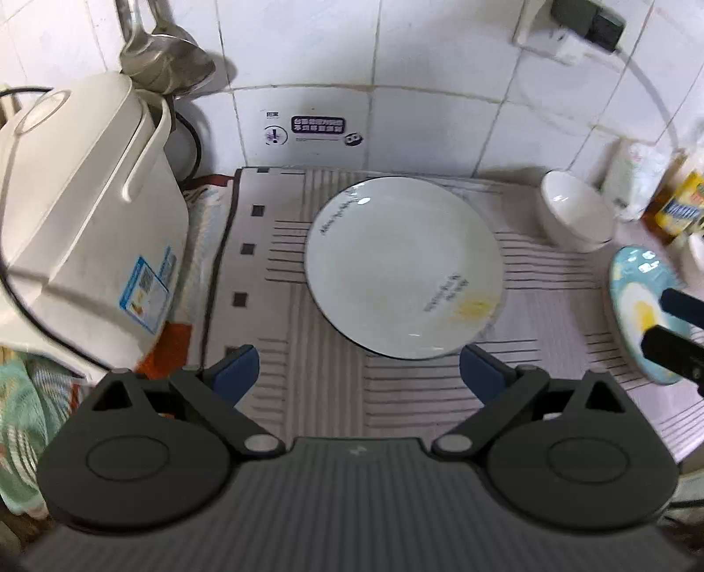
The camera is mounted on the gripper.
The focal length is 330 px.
### Distance of the spot at pixel [356, 202] from the lens in mm? A rough figure will do. Digits only.
356

### What is the true 3D distance from the spot at pixel [153, 77] to the spot at pixel [379, 248] in mm? A rough figure will do. Digits only.
285

### How much distance separates the camera from the spot at pixel [379, 248] in mm? A rough figure will do. Digits only.
353

### Measure the straight-line distance from the spot at pixel [474, 54] to the spot at pixel [165, 368]. Report lengths in mm. A rough figure will do. Digits only.
446

